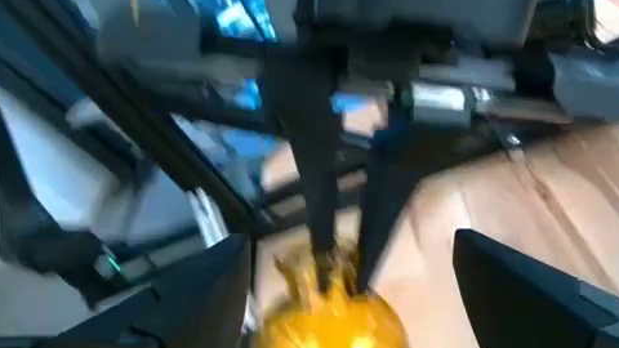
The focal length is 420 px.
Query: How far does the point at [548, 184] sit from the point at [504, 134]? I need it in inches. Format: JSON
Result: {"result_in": 2.5}
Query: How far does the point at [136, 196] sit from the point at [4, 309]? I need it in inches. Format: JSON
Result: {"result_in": 40.0}
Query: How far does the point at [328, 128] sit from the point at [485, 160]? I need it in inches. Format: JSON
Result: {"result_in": 13.5}
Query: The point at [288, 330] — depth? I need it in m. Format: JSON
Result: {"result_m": 0.156}
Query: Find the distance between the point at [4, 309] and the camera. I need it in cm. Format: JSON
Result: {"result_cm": 253.8}
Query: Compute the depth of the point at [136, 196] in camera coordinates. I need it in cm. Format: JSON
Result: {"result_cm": 277.4}
